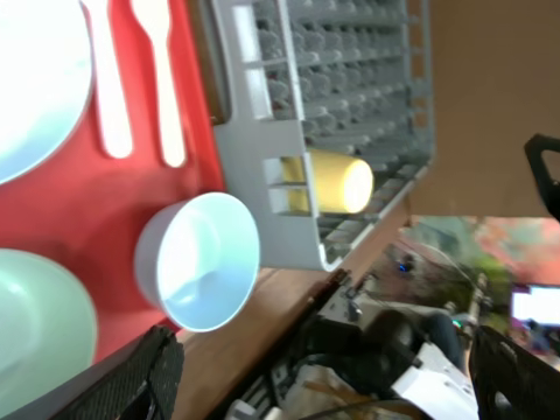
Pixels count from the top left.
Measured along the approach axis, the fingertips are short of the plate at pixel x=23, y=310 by 11.2 centimetres.
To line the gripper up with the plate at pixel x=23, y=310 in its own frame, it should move 18.9 centimetres left and 8.7 centimetres down.
